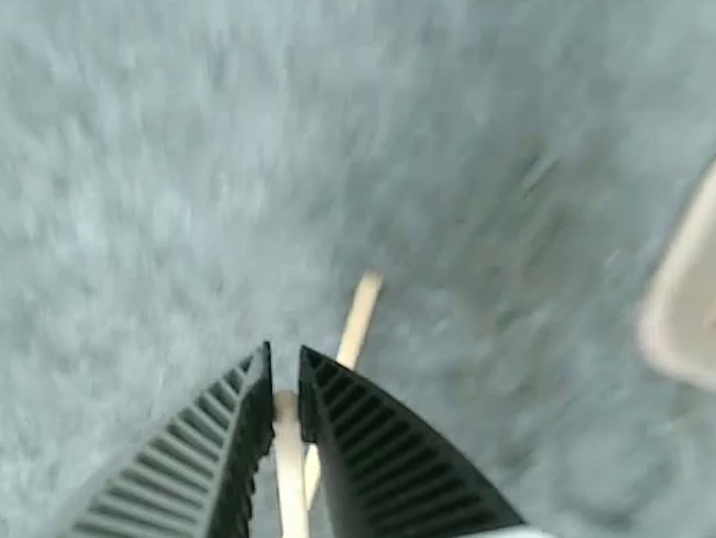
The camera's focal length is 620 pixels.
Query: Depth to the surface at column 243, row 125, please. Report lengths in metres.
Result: 0.165m
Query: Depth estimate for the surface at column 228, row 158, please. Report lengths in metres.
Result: 0.167m
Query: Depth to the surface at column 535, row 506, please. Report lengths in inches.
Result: 7.7in
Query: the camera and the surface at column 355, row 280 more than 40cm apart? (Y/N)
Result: N
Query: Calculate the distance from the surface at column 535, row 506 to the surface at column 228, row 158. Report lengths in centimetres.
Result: 14.0cm
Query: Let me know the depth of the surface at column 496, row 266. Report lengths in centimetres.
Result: 18.1cm
